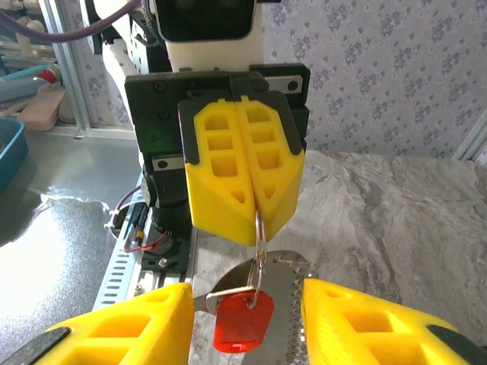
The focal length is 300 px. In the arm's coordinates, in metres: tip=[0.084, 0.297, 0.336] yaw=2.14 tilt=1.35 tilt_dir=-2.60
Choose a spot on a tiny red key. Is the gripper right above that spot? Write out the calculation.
Tiny red key: at (240, 328)
Spot straight below the gripper: (236, 346)
Gap right in the image ~ 0.001 m
Gap up in the image ~ 0.005 m
Image right, in the arm's axes = (cos(yaw), sin(yaw)) = (cos(2.14), sin(2.14)) = (-0.539, 0.842)
Image up, in the arm's axes = (-sin(yaw), cos(yaw)) = (-0.842, -0.539)
Move = gap right * image right + gap up * image up = 0.001 * (-0.539, 0.842) + 0.005 * (-0.842, -0.539) = (-0.005, -0.002) m
Target = tip + move = (0.084, 0.297) + (-0.005, -0.002) = (0.079, 0.295) m
Length of the move = sqrt((-0.005)**2 + (-0.002)**2) = 0.005 m
Lined up (within 0.02 m)? 0.005 < 0.02, so yes
